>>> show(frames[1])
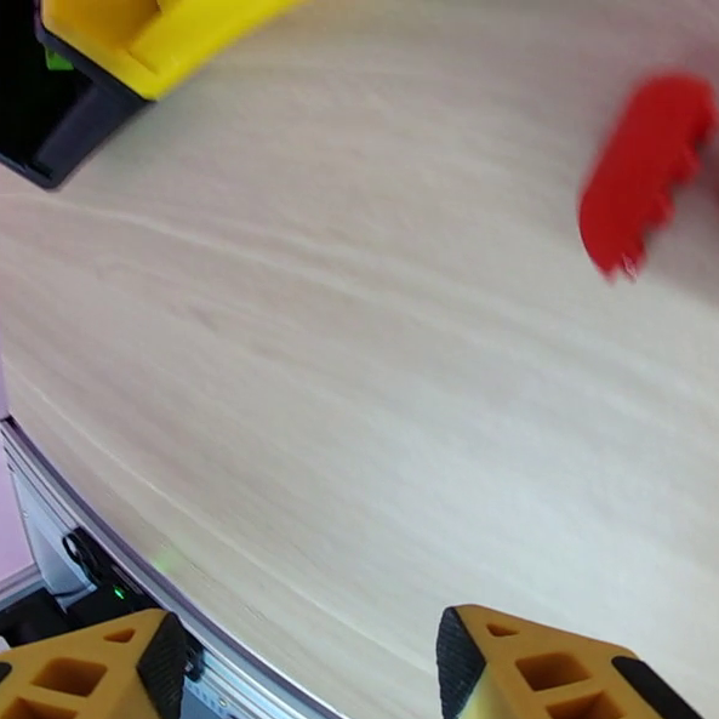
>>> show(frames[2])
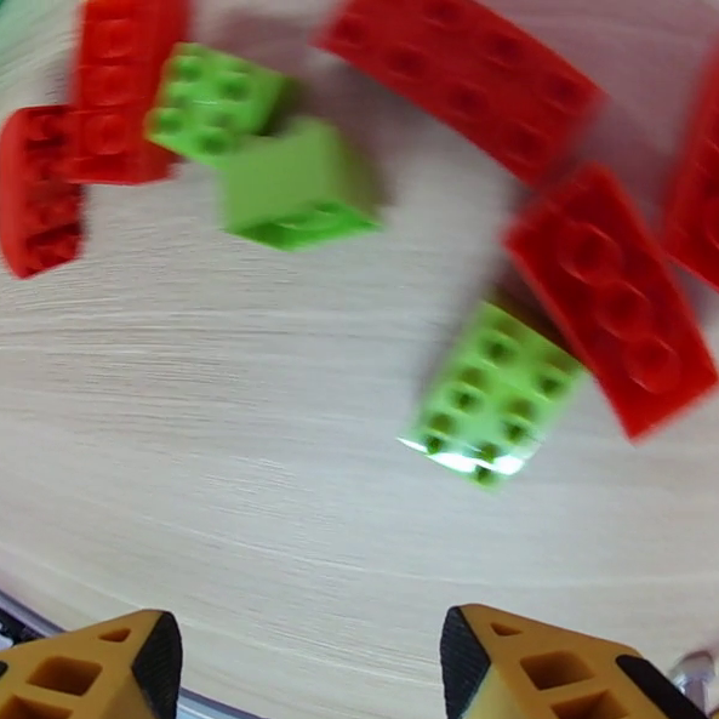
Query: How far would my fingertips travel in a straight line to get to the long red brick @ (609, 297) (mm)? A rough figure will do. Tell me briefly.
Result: 97 mm.
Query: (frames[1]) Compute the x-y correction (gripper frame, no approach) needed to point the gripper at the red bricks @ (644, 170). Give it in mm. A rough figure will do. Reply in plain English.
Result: 81 mm to the right and 87 mm up, then it's aligned.
